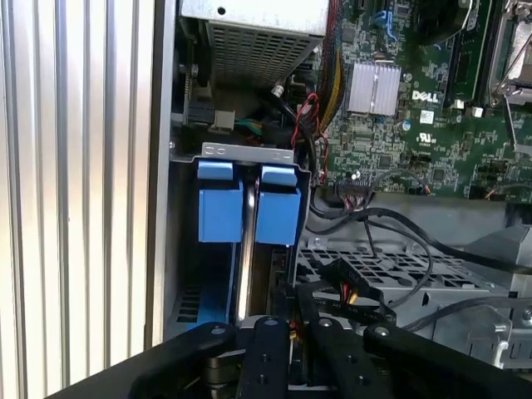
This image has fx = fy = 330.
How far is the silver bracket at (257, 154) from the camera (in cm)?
15.8
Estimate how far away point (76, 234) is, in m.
0.308
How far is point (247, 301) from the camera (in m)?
0.179
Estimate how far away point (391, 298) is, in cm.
24.7
